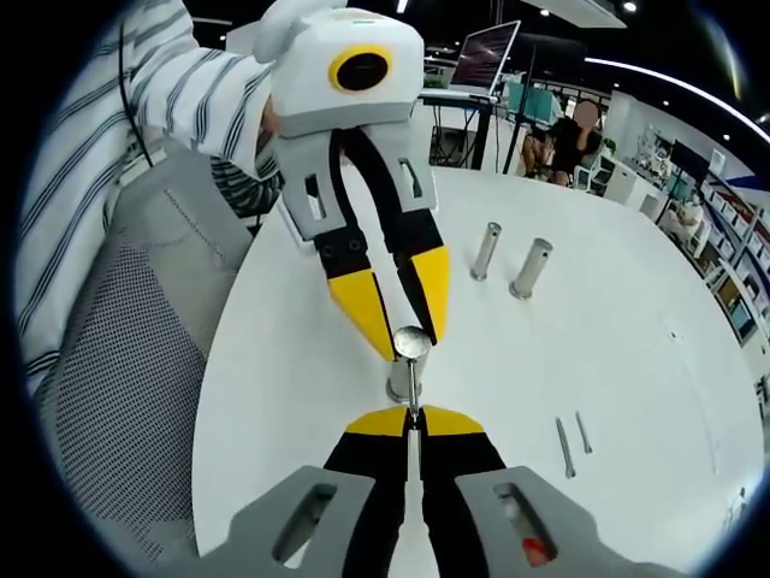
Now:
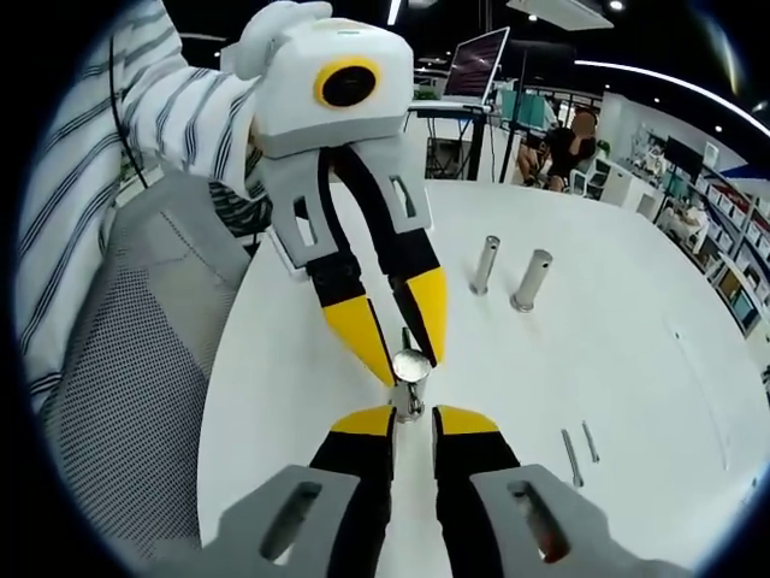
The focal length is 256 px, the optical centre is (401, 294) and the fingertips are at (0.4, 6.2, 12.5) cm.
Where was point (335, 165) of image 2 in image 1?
[345, 147]
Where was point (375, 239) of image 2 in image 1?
[382, 218]
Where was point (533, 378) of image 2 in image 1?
[529, 365]
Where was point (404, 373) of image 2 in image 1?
[404, 349]
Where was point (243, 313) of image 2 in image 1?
[244, 292]
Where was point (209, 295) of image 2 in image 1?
[209, 275]
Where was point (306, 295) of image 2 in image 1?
[307, 275]
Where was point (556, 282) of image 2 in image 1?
[555, 273]
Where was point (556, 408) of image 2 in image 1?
[550, 396]
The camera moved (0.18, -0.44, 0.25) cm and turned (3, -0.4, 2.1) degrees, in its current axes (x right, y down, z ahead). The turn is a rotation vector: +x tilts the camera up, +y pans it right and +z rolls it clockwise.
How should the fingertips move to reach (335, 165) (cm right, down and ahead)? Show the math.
In image 1: (345, 147)
Lens distortion: too large to triangulate
Depth ≈ 13.3 cm
Right of the camera ≈ -3.9 cm
Down from the camera ≈ -7.6 cm
Offset = (right, down, depth) − fingertips = (-3.9, -7.6, 13.3) − (0.4, 6.2, 12.5) = (-4.3, -13.8, 0.8) cm
Between the fingers? no
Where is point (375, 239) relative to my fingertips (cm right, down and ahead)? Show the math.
In image 1: (382, 218)
Lens distortion: small
With the camera's turn undone = (382, 218) rotated by (-3, 0.4, -2.1) degrees = (382, 233)
Disparity in x = 382 − 375 = 7 px, too small to triangulate
Depth ≈ 13.7 cm
Right of the camera ≈ -1.4 cm
Down from the camera ≈ -3.1 cm
Offset = (right, down, depth) − fingertips = (-1.4, -3.1, 13.7) − (0.4, 6.2, 12.5) = (-1.8, -9.3, 1.2) cm
Between the fingers? no
